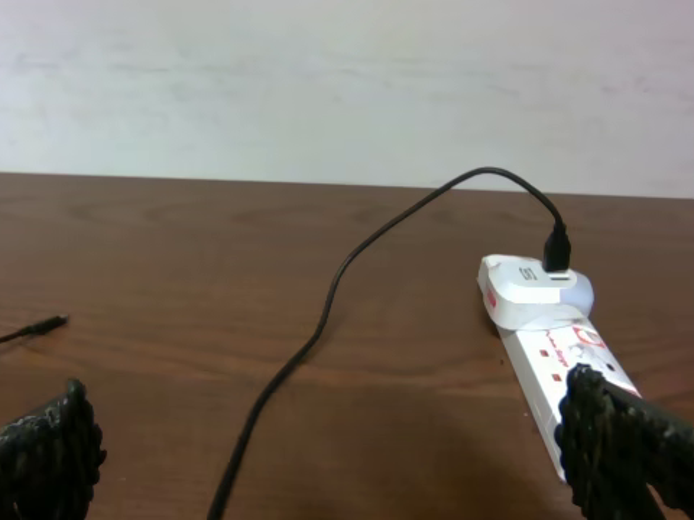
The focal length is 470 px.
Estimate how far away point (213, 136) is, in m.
0.599
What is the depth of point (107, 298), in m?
0.406
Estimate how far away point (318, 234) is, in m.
0.507
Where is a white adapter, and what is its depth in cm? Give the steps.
Location: (535, 301)
Edge pixels: (515, 372), (598, 335)
Span in pixels = sqrt((598 - 515)^2 + (372 - 335)^2) = 91 px
Real span: about 6.5 cm
Distance from the camera = focal length * real span / span in pixels = 470 * 6.5 / 91 = 33.6 cm
